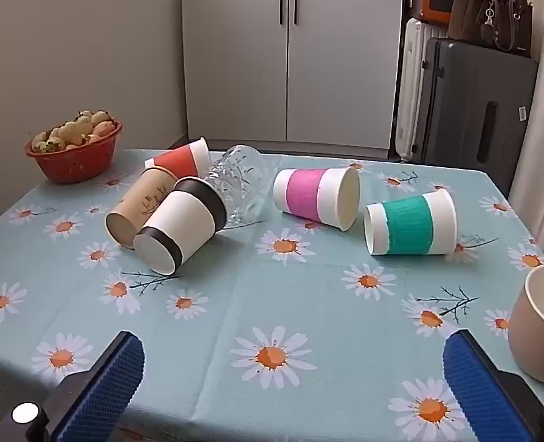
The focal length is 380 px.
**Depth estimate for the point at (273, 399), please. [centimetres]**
approx. 25.2 cm

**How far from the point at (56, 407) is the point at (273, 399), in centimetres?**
approx. 20.7 cm

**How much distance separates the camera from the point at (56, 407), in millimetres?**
approx. 71 mm

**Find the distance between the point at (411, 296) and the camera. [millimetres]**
approx. 343 mm

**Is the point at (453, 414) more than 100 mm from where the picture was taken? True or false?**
true

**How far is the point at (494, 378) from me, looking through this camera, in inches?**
approx. 2.9 in

